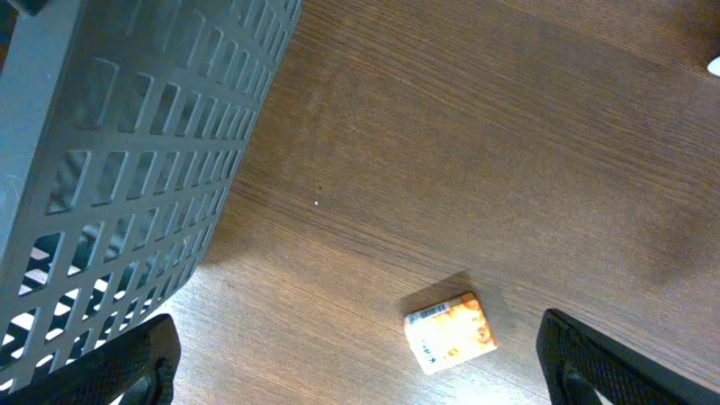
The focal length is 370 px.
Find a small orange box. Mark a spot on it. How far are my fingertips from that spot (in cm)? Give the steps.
Where the fingertips would meet: pixel (357, 333), depth ≈ 9.5 cm
Small orange box: pixel (448, 333), depth ≈ 35.0 cm
Forward = object depth − fingertip depth = 35.0 − 9.5 = 25.5 cm
Right of the fingertips ≈ 8.5 cm
Down from the fingertips ≈ 9.1 cm
Straight-line distance = √(forward² + right² + down²) = √(25.5² + 8.5² + 9.1²) = 28.4 cm
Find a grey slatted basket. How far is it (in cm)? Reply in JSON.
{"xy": [136, 79], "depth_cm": 15.2}
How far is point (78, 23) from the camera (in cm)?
10.9
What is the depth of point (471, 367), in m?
0.38
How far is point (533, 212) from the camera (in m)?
0.36
